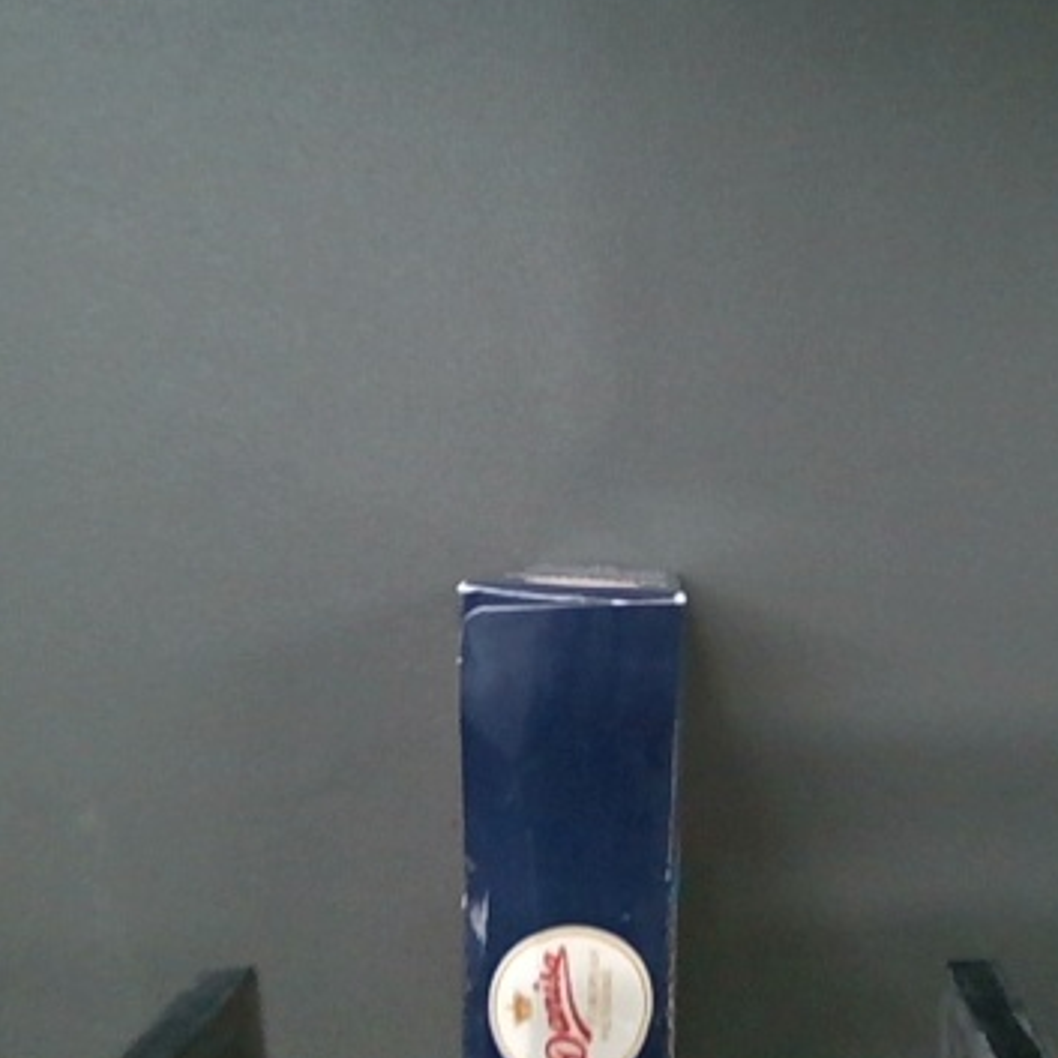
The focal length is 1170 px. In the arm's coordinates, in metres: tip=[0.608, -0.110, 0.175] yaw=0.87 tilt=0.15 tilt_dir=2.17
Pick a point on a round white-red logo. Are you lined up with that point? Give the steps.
Round white-red logo: pixel (573, 1005)
Spot straight below the gripper: (598, 870)
Gap right in the image ≈ -0.005 m
Gap up in the image ≈ -0.025 m
Image right, in the arm's axes = (cos(yaw), sin(yaw)) = (cos(0.87), sin(0.87)) = (0.645, 0.764)
Image up, in the arm's axes = (-sin(yaw), cos(yaw)) = (-0.764, 0.645)
Move = gap right × image right + gap up × image up = -0.005 × (0.645, 0.764) + (-0.025) × (-0.764, 0.645) = (0.016, -0.020) m
Target = tip + move = (0.608, -0.110) + (0.016, -0.020) = (0.624, -0.130) m
Length of the move = √(0.016² + (-0.020)²) = 0.026 m
Lined up (within 0.02 m)? 0.026 ≥ 0.02, so no
